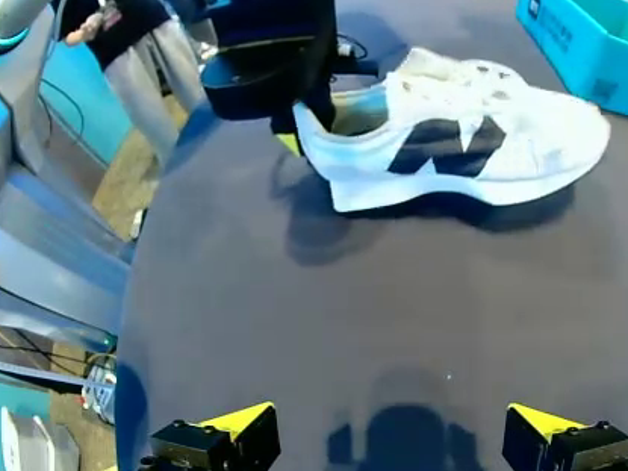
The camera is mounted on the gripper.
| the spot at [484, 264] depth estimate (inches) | 10.5 |
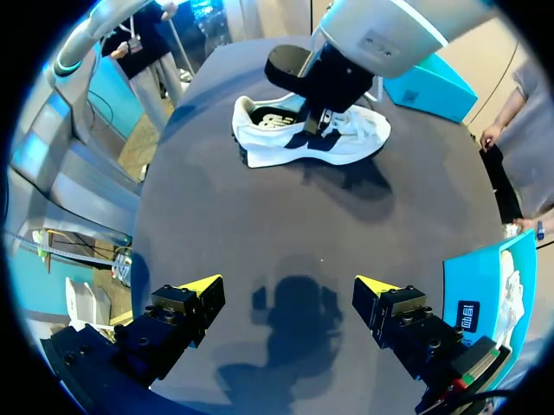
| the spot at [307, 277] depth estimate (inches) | 10.3 |
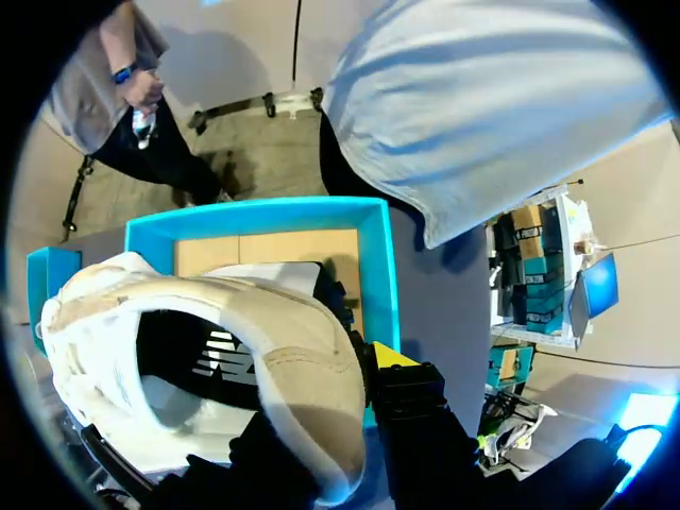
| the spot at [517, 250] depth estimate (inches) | 40.8 |
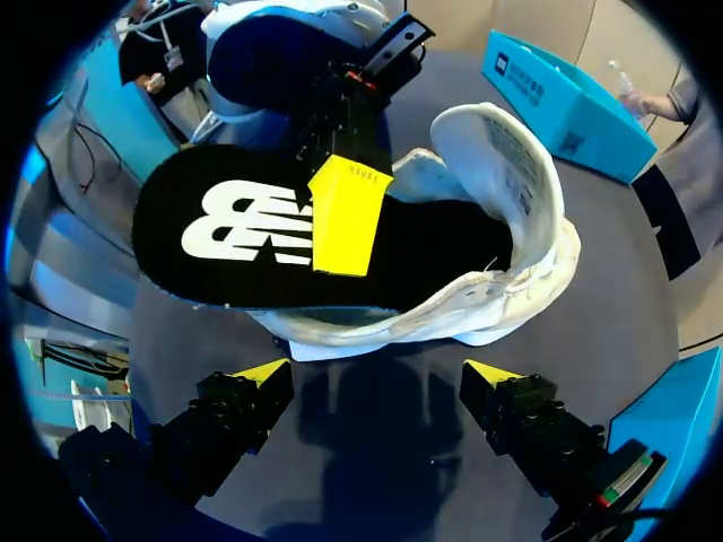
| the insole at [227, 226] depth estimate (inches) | 2.4 |
